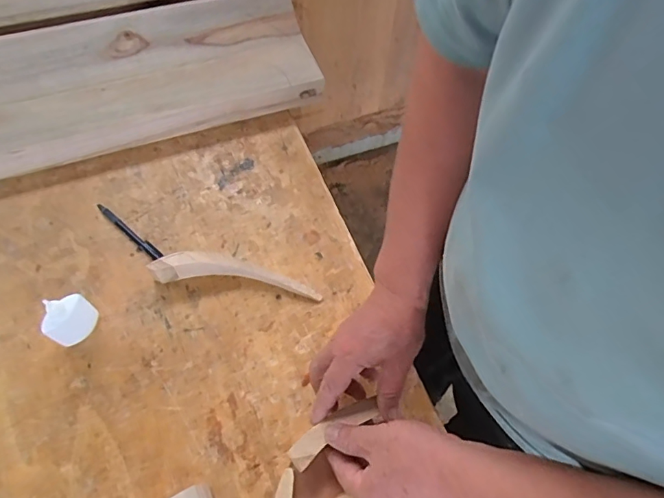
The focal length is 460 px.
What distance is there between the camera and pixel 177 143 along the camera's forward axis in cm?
67.2

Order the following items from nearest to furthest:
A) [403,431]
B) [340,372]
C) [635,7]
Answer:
[635,7] → [403,431] → [340,372]

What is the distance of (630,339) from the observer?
9.01 inches

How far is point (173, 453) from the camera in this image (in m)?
0.49

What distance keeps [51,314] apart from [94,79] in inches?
14.80

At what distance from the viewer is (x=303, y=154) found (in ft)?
2.24

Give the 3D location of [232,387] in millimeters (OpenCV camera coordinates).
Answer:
(-112, 155, 522)

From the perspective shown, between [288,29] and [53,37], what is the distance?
34.8 centimetres

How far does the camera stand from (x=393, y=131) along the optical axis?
67.03 inches

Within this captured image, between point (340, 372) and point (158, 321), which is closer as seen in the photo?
point (340, 372)

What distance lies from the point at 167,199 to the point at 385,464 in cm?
43.6

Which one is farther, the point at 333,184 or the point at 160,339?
the point at 333,184

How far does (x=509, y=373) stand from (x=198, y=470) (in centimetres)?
34.0

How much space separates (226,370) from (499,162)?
39.2 centimetres

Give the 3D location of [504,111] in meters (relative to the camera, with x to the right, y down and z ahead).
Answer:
(0.092, -0.074, 0.248)

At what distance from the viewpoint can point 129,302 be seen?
1.818 ft

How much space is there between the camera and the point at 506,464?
0.35 metres

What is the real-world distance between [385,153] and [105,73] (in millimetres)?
1211

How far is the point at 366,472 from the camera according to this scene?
16.10 inches

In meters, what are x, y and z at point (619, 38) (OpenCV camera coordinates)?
(0.112, -0.083, 0.181)

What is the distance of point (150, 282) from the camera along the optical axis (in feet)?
1.89

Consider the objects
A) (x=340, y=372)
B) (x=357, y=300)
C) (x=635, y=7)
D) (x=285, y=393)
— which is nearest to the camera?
(x=635, y=7)

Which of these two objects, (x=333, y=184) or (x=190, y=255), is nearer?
(x=190, y=255)
